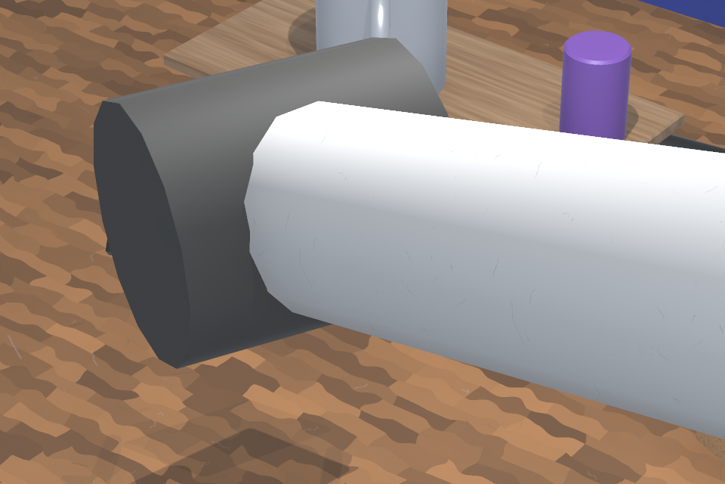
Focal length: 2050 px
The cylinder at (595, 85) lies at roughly 99 cm from the camera.
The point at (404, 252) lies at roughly 52 cm from the camera.
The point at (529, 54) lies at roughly 133 cm from the camera.
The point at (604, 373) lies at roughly 47 cm from the camera.
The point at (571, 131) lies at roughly 101 cm from the camera.
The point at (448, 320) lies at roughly 51 cm from the camera.
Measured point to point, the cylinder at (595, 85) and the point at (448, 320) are 50 cm apart.
